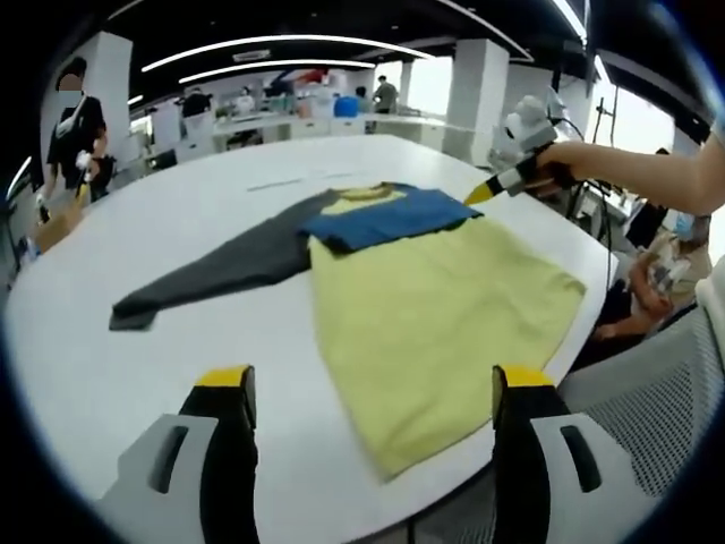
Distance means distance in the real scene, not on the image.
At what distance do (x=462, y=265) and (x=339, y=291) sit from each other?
16.2 centimetres

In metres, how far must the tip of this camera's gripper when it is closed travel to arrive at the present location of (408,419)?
0.071

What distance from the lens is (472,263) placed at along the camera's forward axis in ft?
0.995

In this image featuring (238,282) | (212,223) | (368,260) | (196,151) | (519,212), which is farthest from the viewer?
(196,151)

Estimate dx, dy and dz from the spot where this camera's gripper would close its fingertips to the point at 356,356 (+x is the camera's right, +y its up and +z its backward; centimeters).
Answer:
(-1.1, -2.4, -6.5)

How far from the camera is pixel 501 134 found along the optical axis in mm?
3556

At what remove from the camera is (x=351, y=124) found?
2253 mm

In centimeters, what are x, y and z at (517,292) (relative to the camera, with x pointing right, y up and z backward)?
(18.1, -3.3, -26.3)

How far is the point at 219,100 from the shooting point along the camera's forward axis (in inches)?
161.74

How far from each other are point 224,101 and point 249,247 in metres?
6.811

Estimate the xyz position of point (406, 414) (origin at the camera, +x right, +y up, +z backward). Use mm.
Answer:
(24, -108, -152)

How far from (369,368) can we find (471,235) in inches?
10.86

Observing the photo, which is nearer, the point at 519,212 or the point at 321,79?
the point at 519,212

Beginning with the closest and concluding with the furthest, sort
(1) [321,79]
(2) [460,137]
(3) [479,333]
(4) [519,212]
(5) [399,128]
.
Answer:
1. (3) [479,333]
2. (4) [519,212]
3. (5) [399,128]
4. (2) [460,137]
5. (1) [321,79]

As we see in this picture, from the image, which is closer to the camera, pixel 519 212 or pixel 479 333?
pixel 479 333

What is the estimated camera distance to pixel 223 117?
12.127ft

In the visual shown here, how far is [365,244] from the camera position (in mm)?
307

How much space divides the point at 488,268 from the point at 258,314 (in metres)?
0.284

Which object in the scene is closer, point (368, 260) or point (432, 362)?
point (432, 362)

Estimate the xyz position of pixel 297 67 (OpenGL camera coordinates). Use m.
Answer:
(-1.991, 5.248, -4.495)

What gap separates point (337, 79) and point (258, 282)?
6.929 meters

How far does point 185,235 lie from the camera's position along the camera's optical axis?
312 mm

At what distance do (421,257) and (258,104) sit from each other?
6.458m

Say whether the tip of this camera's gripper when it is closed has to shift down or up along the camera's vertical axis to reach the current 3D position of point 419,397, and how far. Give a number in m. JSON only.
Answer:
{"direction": "down", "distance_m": 0.049}

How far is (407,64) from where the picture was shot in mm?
4556

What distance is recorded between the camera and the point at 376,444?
0.133 meters

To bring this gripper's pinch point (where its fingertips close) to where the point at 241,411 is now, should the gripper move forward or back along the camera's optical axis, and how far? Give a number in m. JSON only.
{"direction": "back", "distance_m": 0.058}
